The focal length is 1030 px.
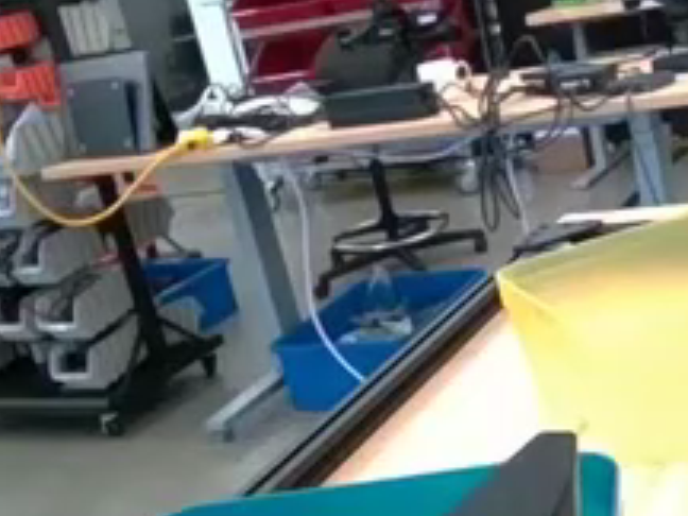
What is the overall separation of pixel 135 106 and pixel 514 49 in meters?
2.600

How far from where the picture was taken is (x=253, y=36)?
549.4cm

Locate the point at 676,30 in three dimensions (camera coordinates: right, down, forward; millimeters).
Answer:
(1404, -974, 4230)

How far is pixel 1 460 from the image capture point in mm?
3271

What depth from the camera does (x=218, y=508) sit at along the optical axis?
0.423 meters

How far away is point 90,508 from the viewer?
9.141 feet

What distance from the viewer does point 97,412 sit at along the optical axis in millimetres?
3227

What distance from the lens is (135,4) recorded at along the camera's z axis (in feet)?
19.210

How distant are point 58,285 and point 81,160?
42.9 cm

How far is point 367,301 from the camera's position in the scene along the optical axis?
3.325m

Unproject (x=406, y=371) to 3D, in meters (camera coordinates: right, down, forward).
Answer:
(0.042, 0.073, 0.669)

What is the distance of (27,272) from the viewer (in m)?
3.169

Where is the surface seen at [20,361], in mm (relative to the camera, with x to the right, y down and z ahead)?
(-974, 332, 3553)

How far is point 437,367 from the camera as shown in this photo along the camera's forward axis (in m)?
0.690
